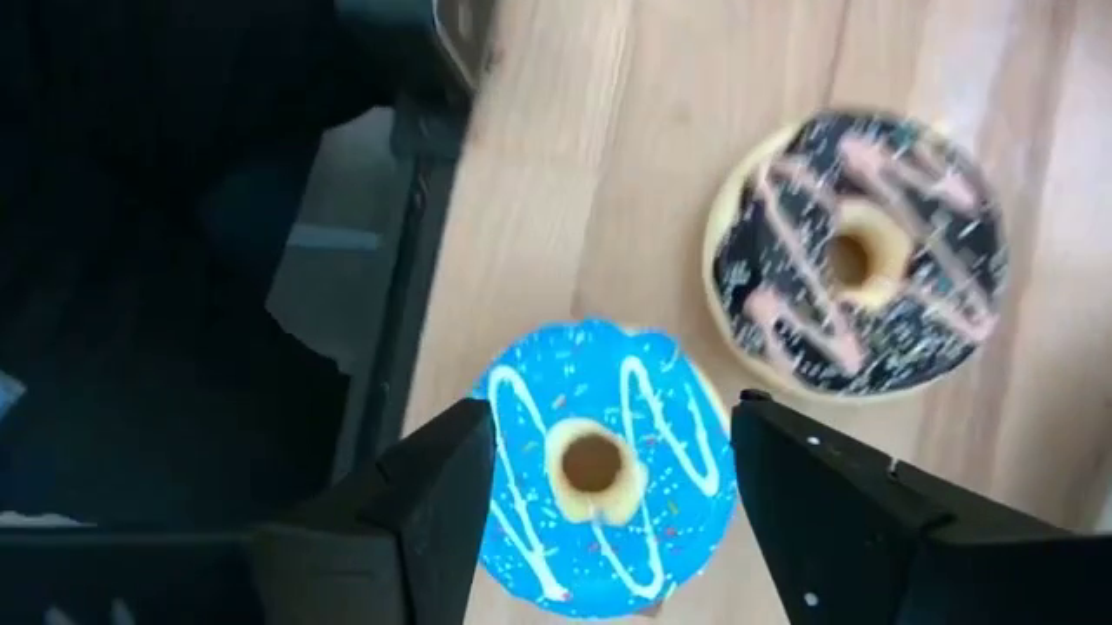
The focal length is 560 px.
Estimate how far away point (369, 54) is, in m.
0.147
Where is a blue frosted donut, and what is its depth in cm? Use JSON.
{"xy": [603, 374], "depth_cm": 15.2}
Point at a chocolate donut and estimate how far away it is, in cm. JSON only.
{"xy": [855, 252], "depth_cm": 16.1}
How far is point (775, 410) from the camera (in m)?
0.090
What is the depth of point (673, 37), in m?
0.178
